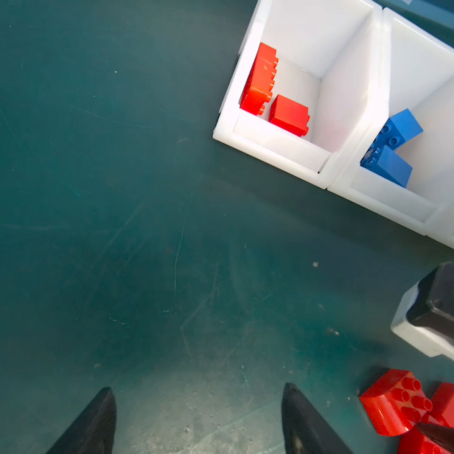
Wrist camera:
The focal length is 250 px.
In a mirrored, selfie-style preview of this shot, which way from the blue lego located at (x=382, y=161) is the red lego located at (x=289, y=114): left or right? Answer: right
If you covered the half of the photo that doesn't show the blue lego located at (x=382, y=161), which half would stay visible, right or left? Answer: right
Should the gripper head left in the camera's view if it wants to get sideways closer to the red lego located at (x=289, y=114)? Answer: no
